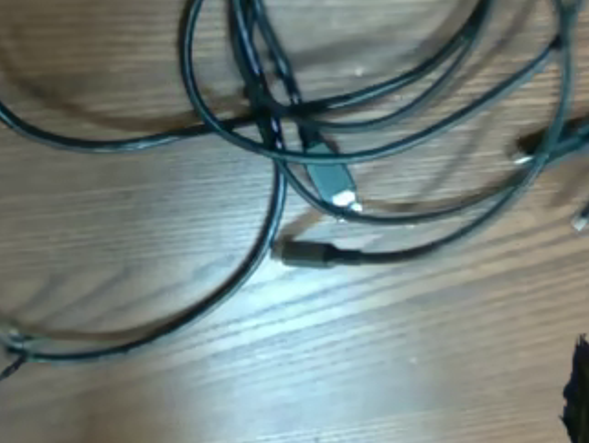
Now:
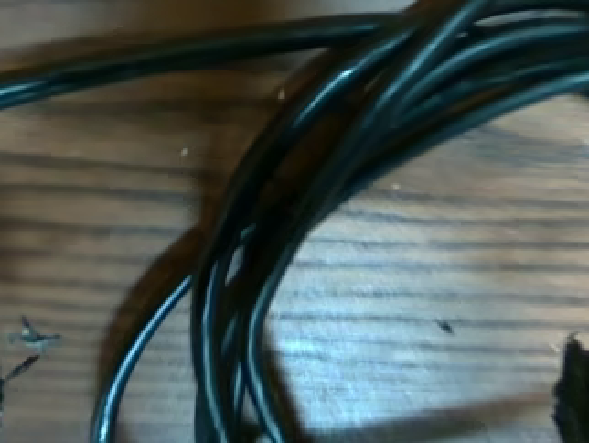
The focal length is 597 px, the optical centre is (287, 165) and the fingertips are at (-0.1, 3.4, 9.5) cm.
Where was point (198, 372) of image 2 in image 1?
[232, 13]
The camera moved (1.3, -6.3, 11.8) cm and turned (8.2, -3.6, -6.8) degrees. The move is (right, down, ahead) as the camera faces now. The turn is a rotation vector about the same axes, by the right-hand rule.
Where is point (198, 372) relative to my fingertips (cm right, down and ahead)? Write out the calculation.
Match in image 1: (232, 13)
Lens distortion: small
Without the rotation = (232, 13) rotated by (-8.2, 3.6, 6.8) degrees = (283, 98)
Shift in y = 98 - 372 = -274 px
Pixels from centre = 98 - 165 = -67 px
Depth = (focal length * move down - pixels from centre * move ahead) / shift = (597 * (-6.3) - (-67) * 11.8) / (-274) = (-3761.1 - (-790.6)) / (-274) = -2970.5 / (-274) = 10.8 cm
Right of the camera = (x - centre x) * depth / focal length = (198 - 287) * 10.8 / 597 = -1.6 cm
Down from the camera = (y - centre y) * depth / focal length = (372 - 165) * 10.8 / 597 = 3.7 cm
Offset = (right, down, depth) - fingertips = (-1.6, 3.7, 10.8) - (-0.1, 3.4, 9.5) = (-1.5, 0.3, 1.3) cm
Between the fingers? maybe
